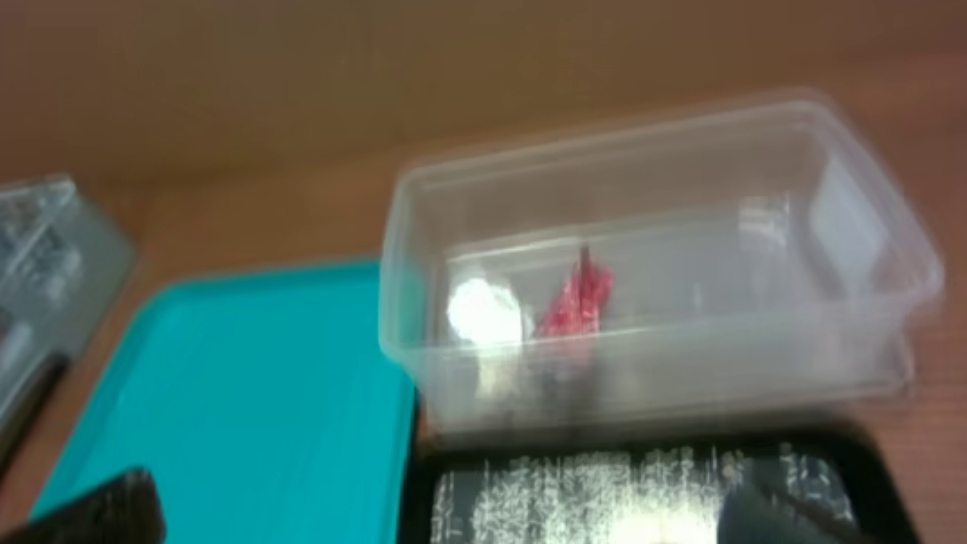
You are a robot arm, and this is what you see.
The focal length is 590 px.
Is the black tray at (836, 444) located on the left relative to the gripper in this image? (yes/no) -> no
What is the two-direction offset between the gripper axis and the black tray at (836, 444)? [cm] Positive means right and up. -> (24.0, -16.0)
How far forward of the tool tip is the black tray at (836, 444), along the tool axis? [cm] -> 20.9
